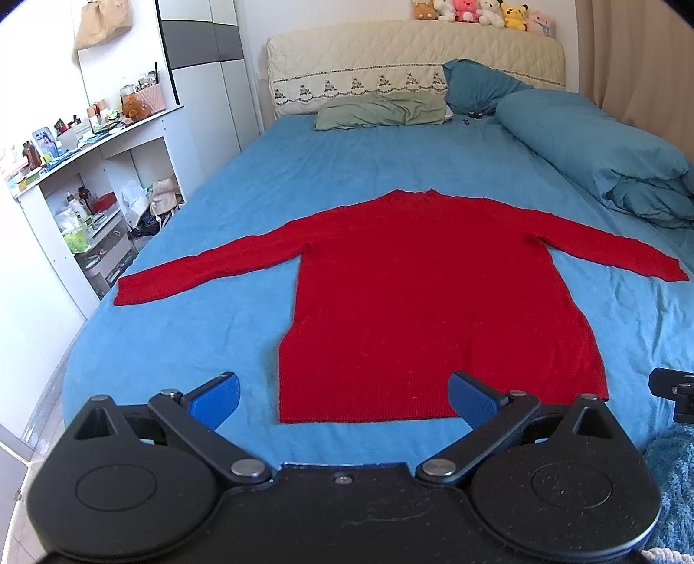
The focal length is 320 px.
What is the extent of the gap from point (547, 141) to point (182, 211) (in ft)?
3.336

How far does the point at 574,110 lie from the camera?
0.613 meters

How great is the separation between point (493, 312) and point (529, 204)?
38.2cm

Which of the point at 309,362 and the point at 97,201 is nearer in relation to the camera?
the point at 309,362

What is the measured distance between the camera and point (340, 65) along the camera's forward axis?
1277 mm

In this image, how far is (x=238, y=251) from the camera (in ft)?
1.719

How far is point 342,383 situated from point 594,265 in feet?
1.520

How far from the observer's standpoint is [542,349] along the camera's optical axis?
0.308 metres

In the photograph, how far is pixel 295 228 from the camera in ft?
1.857

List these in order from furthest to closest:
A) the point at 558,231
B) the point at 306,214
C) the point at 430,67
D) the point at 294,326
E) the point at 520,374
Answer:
the point at 430,67, the point at 306,214, the point at 558,231, the point at 294,326, the point at 520,374

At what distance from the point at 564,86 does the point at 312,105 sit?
1.380m

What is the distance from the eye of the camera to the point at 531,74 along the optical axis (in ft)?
3.710

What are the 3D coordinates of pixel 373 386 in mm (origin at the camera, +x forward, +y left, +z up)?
(302, -30, -81)

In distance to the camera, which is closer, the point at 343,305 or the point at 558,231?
the point at 343,305

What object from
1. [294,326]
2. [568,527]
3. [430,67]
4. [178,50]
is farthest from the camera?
[430,67]

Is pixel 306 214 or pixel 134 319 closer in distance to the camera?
pixel 134 319

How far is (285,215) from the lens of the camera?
65.2 centimetres

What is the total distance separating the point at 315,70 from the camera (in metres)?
1.307

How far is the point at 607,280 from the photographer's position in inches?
15.41

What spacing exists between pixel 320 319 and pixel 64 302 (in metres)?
1.087

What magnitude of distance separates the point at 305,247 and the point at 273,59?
1432mm

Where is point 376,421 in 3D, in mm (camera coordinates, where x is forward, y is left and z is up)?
(280, -31, -108)

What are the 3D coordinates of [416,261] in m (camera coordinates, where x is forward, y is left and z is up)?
(0.448, -0.105, 0.058)
